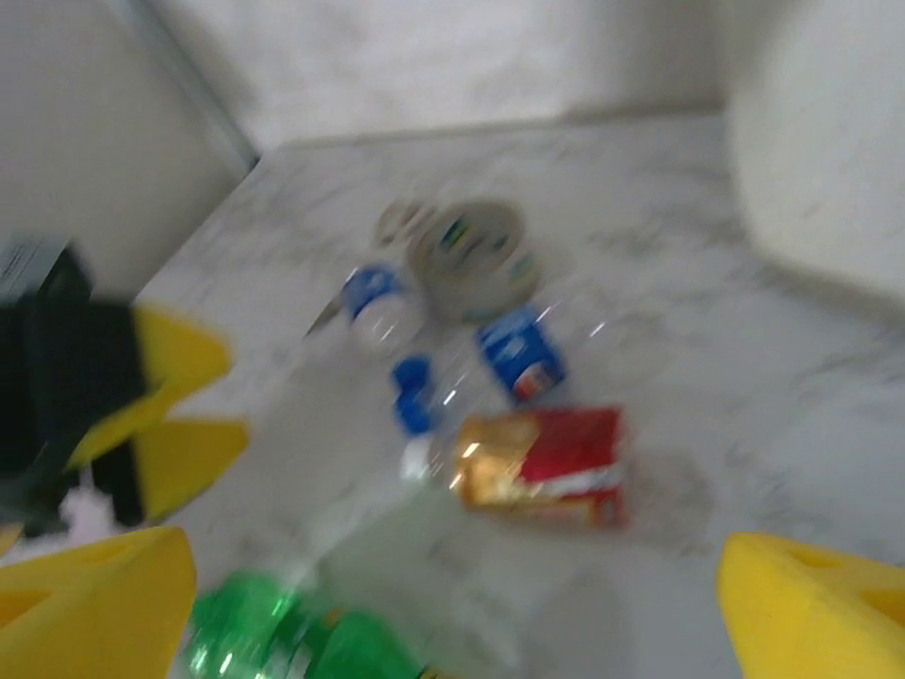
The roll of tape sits 18.9 inches from the camera.
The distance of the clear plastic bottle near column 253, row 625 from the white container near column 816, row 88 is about 14.7 inches.
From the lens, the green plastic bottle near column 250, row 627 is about 11.2 inches away.
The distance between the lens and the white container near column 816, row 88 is 9.7 inches.
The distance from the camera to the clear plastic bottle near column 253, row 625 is 11.2 inches.
